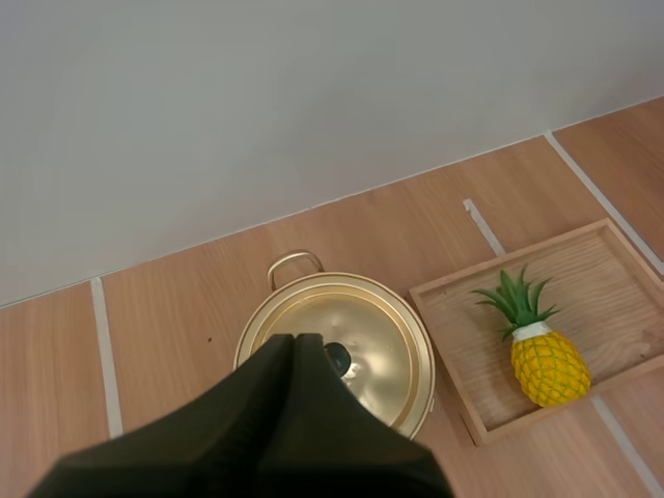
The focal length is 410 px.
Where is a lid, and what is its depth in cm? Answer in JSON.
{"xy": [363, 342], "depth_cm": 35.3}
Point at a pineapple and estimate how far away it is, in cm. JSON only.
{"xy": [545, 357], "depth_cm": 35.7}
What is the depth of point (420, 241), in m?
0.486
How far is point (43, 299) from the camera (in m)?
0.449
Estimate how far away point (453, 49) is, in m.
0.353
